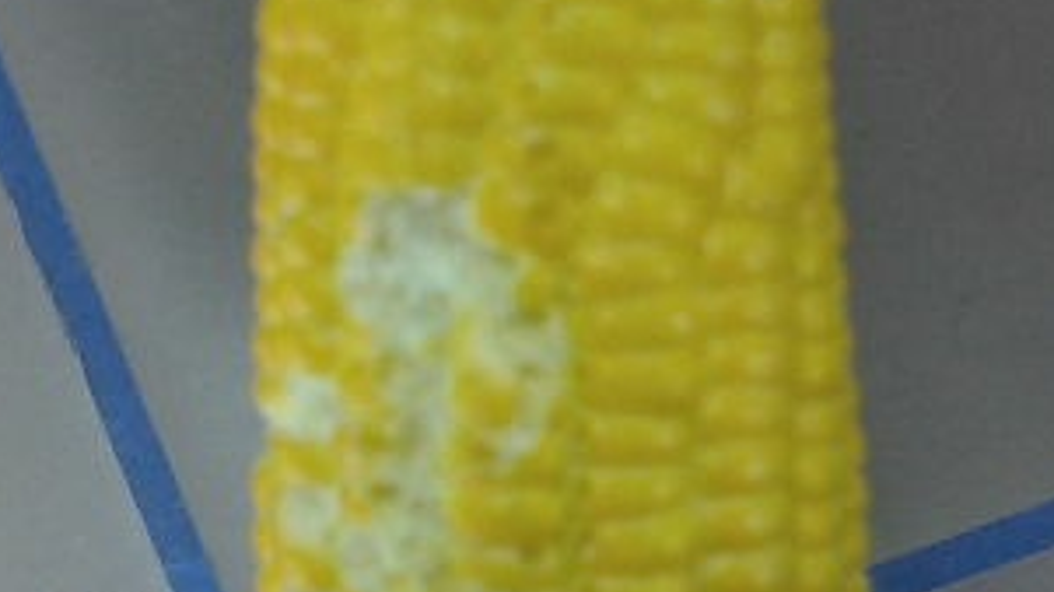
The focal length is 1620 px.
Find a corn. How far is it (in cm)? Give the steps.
Location: (562, 467)
Edge pixels: (260, 395), (856, 395)
Size in pixels = 856 - 260 = 596 px
Actual size: about 4.6 cm
Distance from the camera = focal length * actual size / size in pixels = 1620 * 4.6 / 596 = 12.5 cm
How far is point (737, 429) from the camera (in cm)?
11.9
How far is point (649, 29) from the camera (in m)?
0.113
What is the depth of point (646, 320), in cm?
11.5
